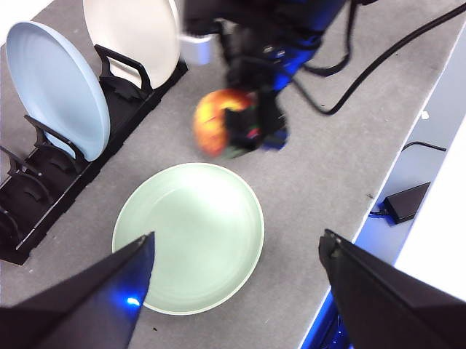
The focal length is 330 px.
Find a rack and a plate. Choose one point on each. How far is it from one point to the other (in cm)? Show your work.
Rack: pixel (44, 183), depth: about 49.7 cm
Plate: pixel (202, 212), depth: about 46.0 cm
Difference in the image plane: about 24.3 cm
Depth difference = 49.7 - 46.0 = 3.7 cm
Distance = sqrt(difference in the image plane^2 + depth difference^2) = sqrt(24.3^2 + 3.7^2) = 24.6 cm
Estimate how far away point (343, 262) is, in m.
0.109
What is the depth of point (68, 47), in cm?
39.0
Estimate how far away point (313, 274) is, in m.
0.408
